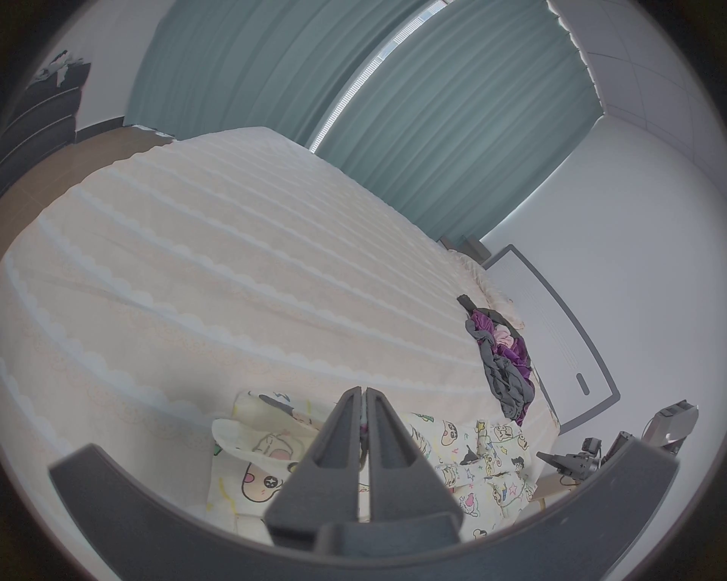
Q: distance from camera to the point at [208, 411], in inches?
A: Approximately 4.5 inches.
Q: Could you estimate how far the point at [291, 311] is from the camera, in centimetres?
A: 23.5 centimetres.
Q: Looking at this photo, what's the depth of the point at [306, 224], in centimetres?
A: It's about 39.0 centimetres away.
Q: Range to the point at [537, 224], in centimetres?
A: About 133.4 centimetres from the camera.
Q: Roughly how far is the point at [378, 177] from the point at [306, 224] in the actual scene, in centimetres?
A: 122.3 centimetres or so.
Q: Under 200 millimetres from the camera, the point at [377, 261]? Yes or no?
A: no
